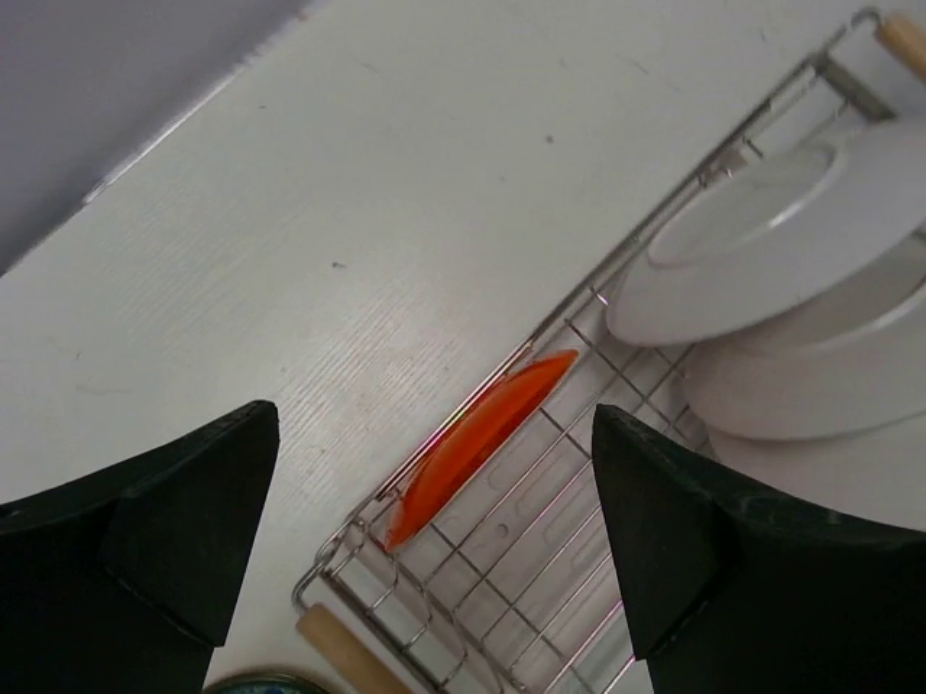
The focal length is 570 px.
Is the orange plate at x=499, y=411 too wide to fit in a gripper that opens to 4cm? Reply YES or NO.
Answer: NO
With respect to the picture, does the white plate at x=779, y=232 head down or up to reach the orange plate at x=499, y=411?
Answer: Down
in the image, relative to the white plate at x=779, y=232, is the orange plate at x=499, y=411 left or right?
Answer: Left
